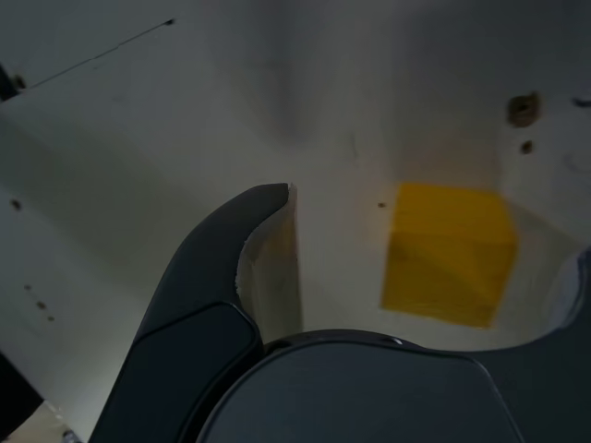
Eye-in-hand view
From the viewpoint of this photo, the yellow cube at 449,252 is 11.3 centimetres away.
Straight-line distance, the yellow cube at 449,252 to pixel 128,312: 25.5 centimetres.
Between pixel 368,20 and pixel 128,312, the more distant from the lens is pixel 128,312.
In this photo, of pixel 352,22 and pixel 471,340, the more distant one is pixel 471,340.
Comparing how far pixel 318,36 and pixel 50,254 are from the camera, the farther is pixel 50,254.
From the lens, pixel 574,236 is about 14.3 centimetres away.
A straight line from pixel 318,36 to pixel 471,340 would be 16.3 centimetres long.
